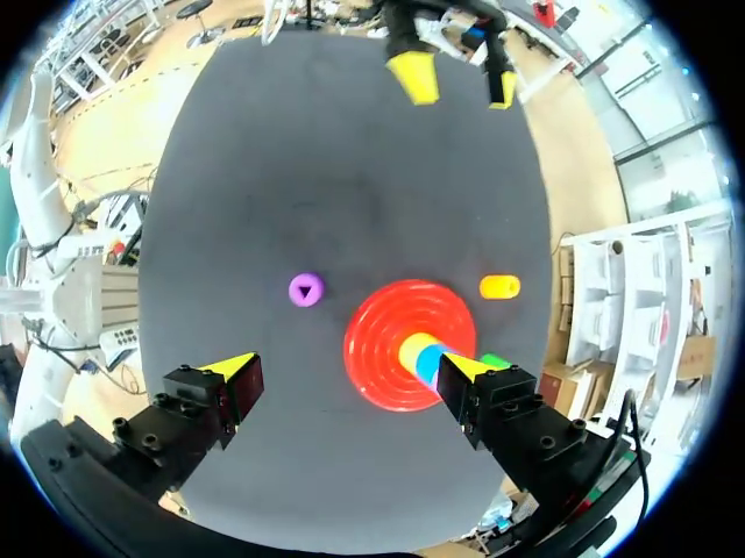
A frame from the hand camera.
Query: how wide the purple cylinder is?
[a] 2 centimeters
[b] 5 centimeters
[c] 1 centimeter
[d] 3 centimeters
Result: [d] 3 centimeters
